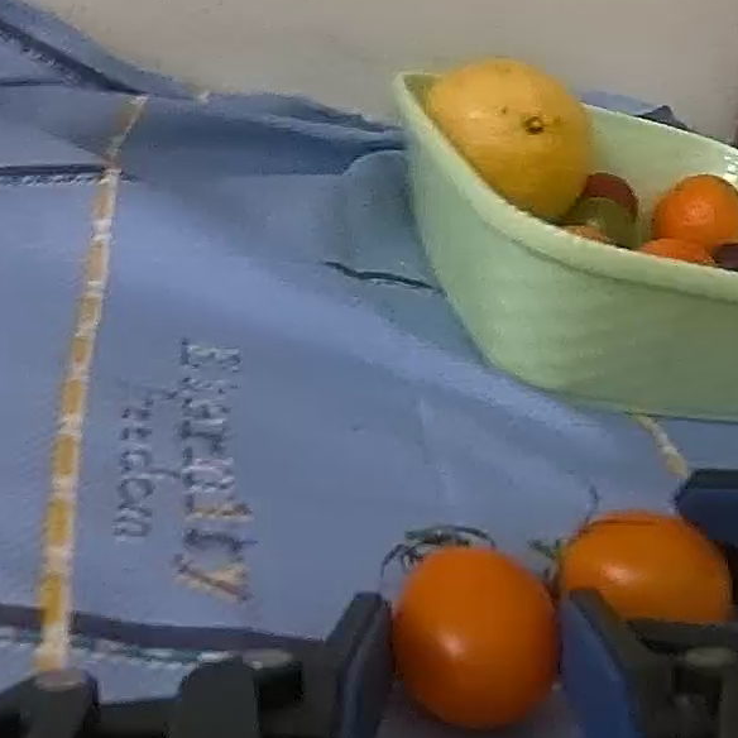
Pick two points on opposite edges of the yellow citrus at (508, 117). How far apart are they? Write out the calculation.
True size ≈ 6.4 cm
Edges: (458, 67), (585, 194)
Size in the image = √((585 − 458)² + (194 − 67)²) = 180 px
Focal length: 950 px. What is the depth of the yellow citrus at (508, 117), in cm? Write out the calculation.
Distance = focal length × true size ÷ size in the image = 950 × 6.4 ÷ 180 = 33.8 cm
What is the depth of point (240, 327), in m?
0.240
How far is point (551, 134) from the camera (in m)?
0.310
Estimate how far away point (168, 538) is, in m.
0.174
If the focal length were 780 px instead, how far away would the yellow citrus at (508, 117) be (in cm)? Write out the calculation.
Distance = focal length × true size ÷ size in the image = 780 × 6.4 ÷ 180 = 27.7 cm
